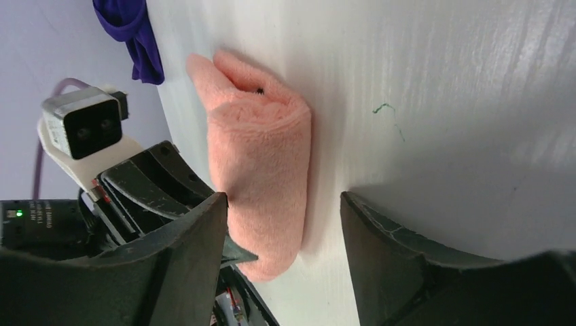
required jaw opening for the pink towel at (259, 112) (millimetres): 59
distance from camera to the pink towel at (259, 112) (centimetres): 15.7
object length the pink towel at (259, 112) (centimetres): 14.4
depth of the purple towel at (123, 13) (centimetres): 44.7
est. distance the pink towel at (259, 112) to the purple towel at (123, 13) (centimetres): 42.5
